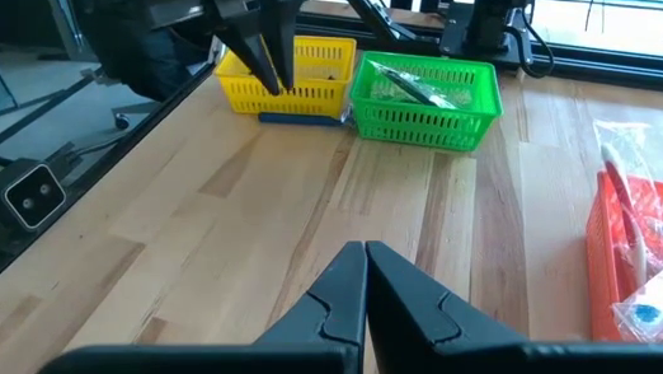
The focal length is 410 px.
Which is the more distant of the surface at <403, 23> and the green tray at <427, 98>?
The surface at <403, 23>.
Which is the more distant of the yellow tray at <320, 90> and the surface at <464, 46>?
The surface at <464, 46>.
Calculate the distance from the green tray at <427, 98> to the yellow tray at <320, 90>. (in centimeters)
12 cm.
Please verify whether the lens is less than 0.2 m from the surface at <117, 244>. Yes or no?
No.
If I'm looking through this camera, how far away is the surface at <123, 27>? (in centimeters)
115 cm.
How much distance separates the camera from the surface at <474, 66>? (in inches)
19 in.
